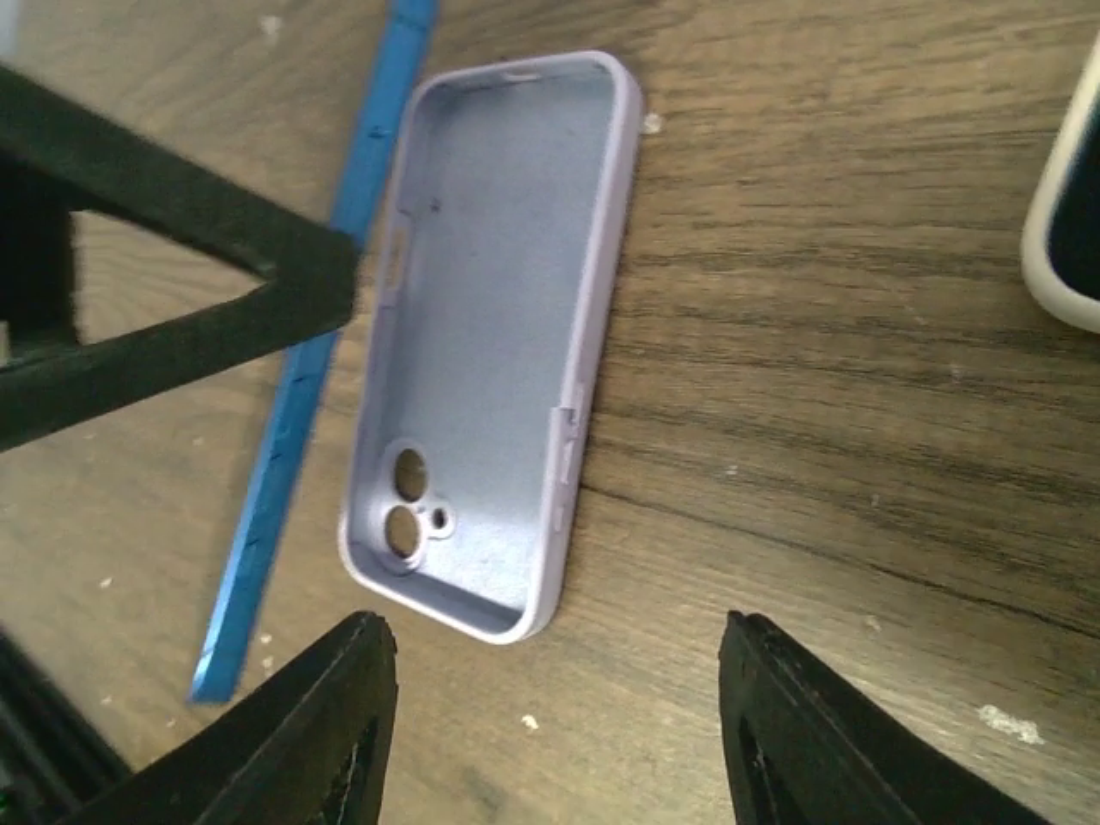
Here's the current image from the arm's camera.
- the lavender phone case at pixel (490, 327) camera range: 0.19 metres
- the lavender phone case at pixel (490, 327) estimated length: 0.15 metres
